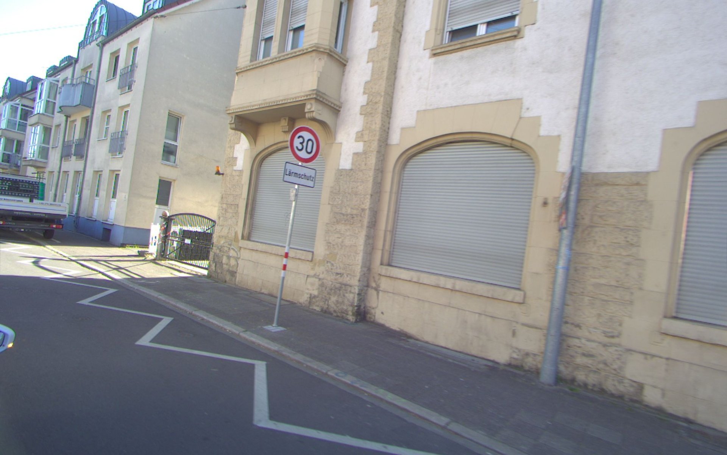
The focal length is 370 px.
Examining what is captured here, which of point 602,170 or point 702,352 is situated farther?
point 602,170

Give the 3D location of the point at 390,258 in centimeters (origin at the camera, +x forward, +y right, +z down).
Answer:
(733, 50, 40)

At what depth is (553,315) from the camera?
5.01 m

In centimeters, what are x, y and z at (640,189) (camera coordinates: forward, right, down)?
(487, 358, -60)

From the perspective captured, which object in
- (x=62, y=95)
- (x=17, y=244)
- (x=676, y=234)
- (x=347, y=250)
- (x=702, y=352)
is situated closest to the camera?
(x=702, y=352)

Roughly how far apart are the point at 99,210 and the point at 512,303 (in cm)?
1800

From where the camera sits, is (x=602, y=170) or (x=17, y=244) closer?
(x=602, y=170)

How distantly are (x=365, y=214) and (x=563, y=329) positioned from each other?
3.79 m

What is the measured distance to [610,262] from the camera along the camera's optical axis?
16.3ft

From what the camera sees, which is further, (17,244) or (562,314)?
(17,244)

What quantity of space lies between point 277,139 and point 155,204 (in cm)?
937

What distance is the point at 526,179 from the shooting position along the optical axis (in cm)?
594

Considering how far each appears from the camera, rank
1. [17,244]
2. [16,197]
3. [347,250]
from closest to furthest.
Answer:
[347,250] → [17,244] → [16,197]

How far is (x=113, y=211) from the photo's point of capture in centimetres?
1627

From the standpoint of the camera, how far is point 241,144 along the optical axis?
32.8 ft

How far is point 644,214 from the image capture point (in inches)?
190

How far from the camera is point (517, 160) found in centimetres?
604

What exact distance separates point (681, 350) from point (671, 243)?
124 centimetres

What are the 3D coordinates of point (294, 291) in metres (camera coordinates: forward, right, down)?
(8.21, -1.56, 1.14)

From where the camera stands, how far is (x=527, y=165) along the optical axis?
5.95 m

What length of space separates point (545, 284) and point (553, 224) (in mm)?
858

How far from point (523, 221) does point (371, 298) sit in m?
3.08

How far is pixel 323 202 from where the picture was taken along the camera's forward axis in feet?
26.1
